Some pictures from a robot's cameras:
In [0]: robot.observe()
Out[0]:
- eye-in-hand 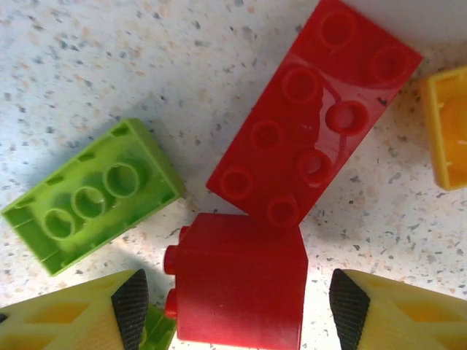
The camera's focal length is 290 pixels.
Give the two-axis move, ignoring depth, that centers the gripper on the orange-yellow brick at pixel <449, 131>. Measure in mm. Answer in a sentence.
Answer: Move the gripper 56 millimetres to the right and 50 millimetres up.
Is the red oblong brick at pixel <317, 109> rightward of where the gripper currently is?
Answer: yes
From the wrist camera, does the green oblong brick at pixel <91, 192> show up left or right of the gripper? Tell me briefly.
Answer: The green oblong brick at pixel <91, 192>? left.
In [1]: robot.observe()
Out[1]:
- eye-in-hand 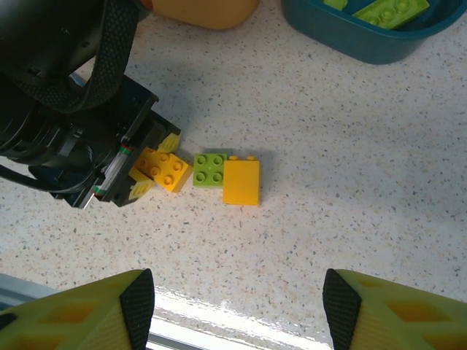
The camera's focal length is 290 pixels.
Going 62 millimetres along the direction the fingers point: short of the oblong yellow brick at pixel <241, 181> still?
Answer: yes
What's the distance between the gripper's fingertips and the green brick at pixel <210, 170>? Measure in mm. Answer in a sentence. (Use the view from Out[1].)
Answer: Distance is 183 millimetres.
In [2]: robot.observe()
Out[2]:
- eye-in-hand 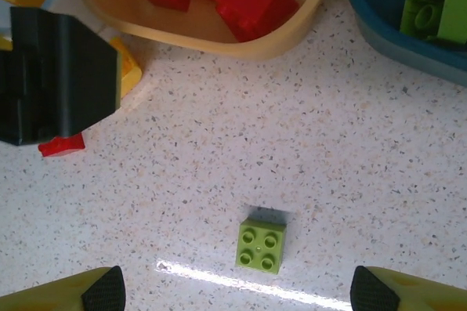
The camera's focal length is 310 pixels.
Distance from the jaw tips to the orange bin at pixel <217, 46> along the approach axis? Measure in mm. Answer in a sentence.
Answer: It's 113 millimetres.
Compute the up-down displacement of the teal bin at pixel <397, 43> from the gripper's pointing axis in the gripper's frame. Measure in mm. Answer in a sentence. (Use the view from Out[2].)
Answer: It's 62 millimetres up.
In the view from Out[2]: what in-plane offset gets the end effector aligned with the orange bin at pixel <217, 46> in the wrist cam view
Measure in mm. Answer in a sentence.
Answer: Shift 11 millimetres to the left and 58 millimetres up.
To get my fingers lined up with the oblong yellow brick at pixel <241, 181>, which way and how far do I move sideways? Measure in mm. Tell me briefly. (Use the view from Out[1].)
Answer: Close to 4 millimetres to the right.
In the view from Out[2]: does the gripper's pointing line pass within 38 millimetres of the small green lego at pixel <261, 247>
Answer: no
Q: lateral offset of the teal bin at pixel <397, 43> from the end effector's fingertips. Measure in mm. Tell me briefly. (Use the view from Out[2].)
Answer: Around 77 millimetres to the right.
